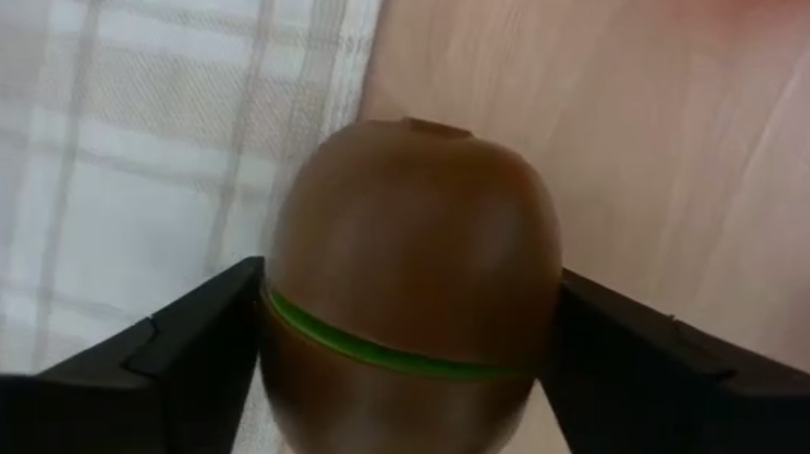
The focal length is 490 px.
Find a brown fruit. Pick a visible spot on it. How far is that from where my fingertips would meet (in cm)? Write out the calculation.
Where the fingertips would meet: pixel (378, 276), depth ≈ 11.0 cm
Brown fruit: pixel (414, 292), depth ≈ 7.3 cm
Ahead = object depth - fingertip depth = 7.3 - 11.0 = -3.7 cm
Right of the fingertips ≈ 0.2 cm
Down from the fingertips ≈ -0.4 cm
Straight-line distance = sqrt(ahead^2 + right^2 + down^2) = sqrt((-3.7)^2 + 0.2^2 + (-0.4)^2) = 3.7 cm
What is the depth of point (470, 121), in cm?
10.3
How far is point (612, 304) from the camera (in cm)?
7.6
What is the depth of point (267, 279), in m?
0.09
